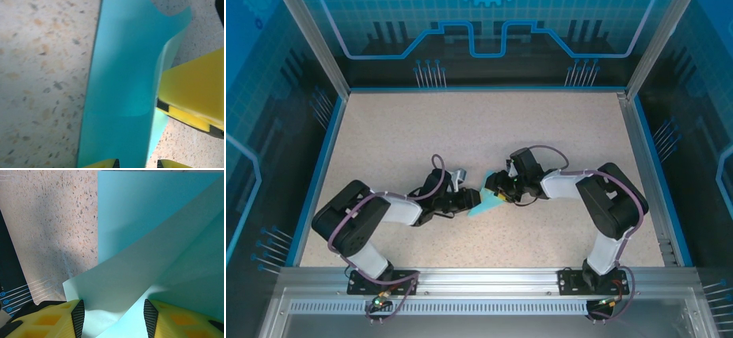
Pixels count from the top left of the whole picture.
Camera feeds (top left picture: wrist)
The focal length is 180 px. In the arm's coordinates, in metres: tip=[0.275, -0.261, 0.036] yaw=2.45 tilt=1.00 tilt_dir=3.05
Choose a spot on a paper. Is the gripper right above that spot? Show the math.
Paper: at (122, 62)
Where the gripper would land: (105, 158)
Error right in the image ≈ 0.014 m
Error up in the image ≈ 0.062 m
Image right, in the arm's axes = (cos(yaw), sin(yaw)) = (cos(2.45), sin(2.45)) = (-0.770, 0.638)
Image up, in the arm's axes = (-sin(yaw), cos(yaw)) = (-0.638, -0.770)
Move = error right × image right + error up × image up = 0.014 × (-0.770, 0.638) + 0.062 × (-0.638, -0.770) = (-0.050, -0.039) m
New position = tip + move = (0.275, -0.261) + (-0.050, -0.039) = (0.225, -0.300) m
Distance to move = √((-0.050)² + (-0.039)²) = 0.063 m
Lined up (within 0.02 m)? 0.063 ≥ 0.02, so no
